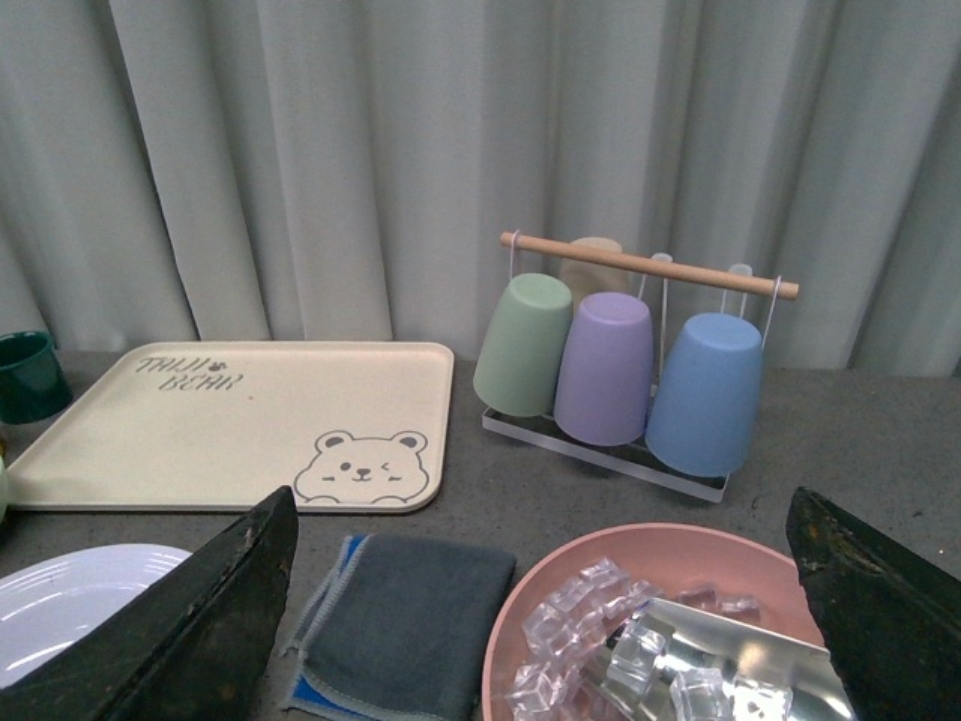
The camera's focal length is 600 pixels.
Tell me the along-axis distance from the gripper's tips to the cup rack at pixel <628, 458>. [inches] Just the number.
13.3
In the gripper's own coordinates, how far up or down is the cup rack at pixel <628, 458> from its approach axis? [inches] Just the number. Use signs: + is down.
10.3
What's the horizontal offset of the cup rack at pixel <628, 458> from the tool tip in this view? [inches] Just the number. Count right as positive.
4.7
